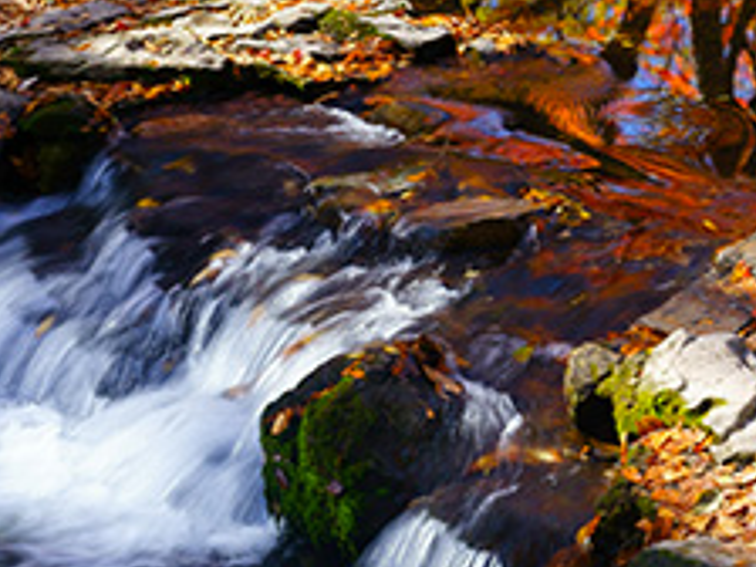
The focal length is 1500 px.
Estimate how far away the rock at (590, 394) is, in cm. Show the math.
Edges: (591, 342), (589, 439)
Real size ≈ 33.4 cm
Size in the image = √((591 − 589)² + (439 − 342)²) = 97 px
Distance = focal length × real size / size in the image = 1500 × 33.4 / 97 = 516.5 cm
